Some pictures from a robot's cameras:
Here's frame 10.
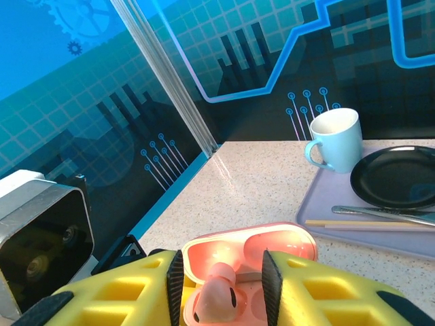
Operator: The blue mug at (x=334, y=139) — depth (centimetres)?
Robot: About 45.7 cm from the camera.
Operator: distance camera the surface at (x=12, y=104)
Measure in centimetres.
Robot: Looks like 53.1 cm.
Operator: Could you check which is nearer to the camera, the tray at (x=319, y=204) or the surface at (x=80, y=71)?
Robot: The tray at (x=319, y=204) is the nearer one.
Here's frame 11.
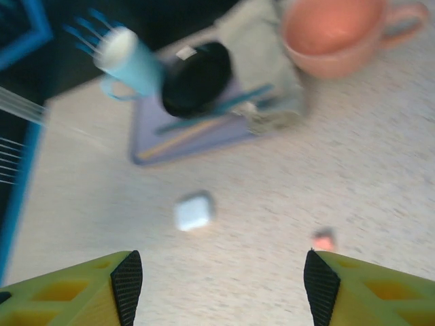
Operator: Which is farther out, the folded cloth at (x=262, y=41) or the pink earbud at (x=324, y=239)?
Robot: That would be the folded cloth.
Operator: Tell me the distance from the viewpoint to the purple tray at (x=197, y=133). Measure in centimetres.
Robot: Close to 43.4 cm.
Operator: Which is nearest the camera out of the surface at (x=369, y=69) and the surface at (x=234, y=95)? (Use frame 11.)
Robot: The closer one is the surface at (x=369, y=69).
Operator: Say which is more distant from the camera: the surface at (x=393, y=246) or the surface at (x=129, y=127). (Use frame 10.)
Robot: It's the surface at (x=129, y=127).
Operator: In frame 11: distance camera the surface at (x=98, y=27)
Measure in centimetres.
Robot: 51.4 cm.
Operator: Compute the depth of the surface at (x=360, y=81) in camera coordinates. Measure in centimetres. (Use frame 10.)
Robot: About 49.5 cm from the camera.
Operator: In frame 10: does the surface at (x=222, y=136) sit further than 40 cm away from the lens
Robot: Yes.
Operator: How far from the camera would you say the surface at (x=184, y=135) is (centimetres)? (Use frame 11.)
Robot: The camera is 44.1 cm from the surface at (x=184, y=135).
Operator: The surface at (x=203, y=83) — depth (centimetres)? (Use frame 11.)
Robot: It's about 45.4 cm away.
